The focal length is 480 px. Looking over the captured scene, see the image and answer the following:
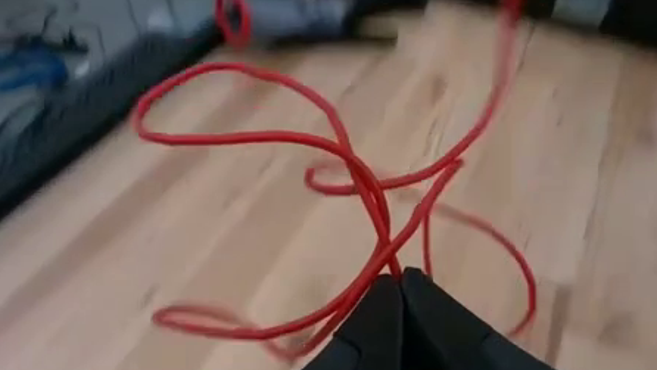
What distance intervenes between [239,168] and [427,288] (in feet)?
0.95

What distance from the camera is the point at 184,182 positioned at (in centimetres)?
35.9

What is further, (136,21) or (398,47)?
(136,21)

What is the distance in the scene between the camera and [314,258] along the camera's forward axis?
31.1 cm

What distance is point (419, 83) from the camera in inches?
17.55

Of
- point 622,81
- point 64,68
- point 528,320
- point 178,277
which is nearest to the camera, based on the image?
point 528,320

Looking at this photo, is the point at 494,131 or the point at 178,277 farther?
the point at 494,131

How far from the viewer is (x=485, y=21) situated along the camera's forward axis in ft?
1.71

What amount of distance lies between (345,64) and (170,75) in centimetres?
16.1

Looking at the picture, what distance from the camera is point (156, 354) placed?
0.27 meters

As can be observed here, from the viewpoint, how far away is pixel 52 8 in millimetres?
2201

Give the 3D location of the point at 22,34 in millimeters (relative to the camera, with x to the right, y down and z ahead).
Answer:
(-1242, -608, 2038)

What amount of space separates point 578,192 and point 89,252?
1.139 feet

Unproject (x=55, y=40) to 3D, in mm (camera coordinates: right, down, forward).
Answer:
(-1100, -580, 2015)

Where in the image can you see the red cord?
(351,186)

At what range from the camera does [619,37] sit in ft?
1.61

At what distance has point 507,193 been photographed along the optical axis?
13.72 inches

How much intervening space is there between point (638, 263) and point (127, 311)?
32.9cm
